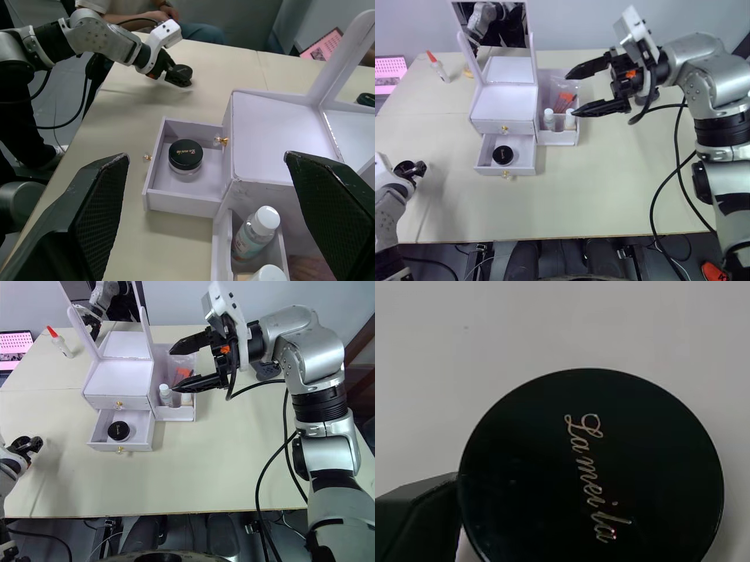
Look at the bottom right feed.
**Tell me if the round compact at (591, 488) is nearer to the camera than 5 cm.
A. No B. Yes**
A

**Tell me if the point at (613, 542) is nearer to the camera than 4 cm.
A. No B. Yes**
A

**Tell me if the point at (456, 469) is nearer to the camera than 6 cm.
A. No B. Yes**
A

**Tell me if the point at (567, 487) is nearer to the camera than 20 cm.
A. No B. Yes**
B

